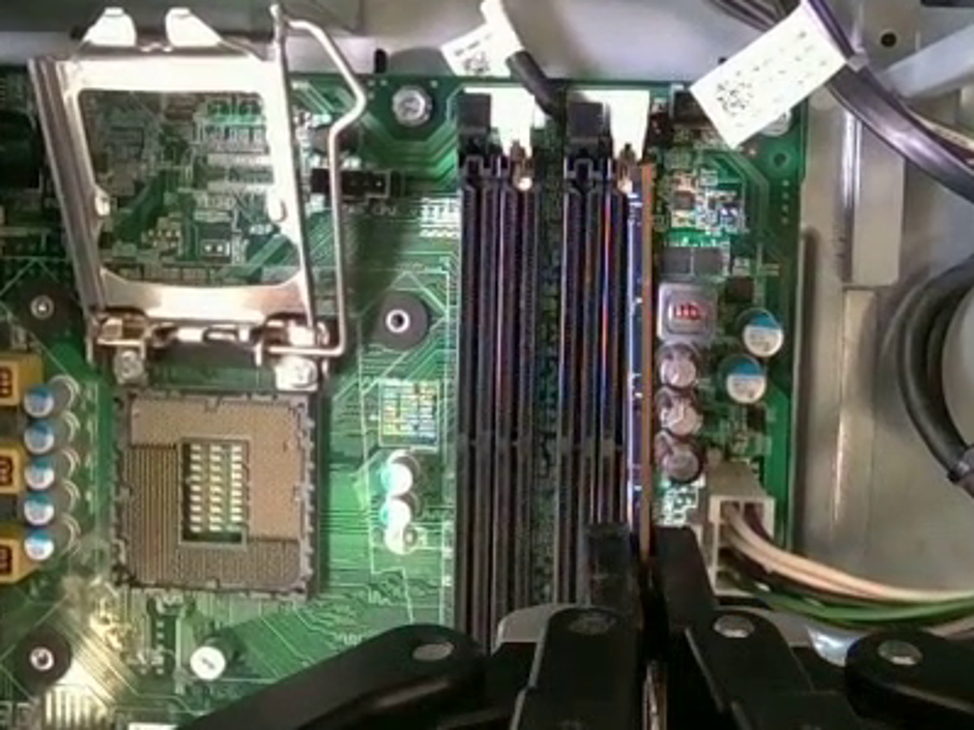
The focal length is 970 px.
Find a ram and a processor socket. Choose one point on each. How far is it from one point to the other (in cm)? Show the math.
Ram: at (638, 369), depth ≈ 19.0 cm
Processor socket: at (208, 491), depth ≈ 20.0 cm
Gap across the image ≈ 9.3 cm
Depth gap = 20.0 − 19.0 = 1.0 cm
Distance = √(gap across the image² + depth gap²) = √(9.3² + 1.0²) = 9.4 cm
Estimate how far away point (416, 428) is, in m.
0.198
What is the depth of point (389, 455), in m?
0.198
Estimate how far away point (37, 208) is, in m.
0.199
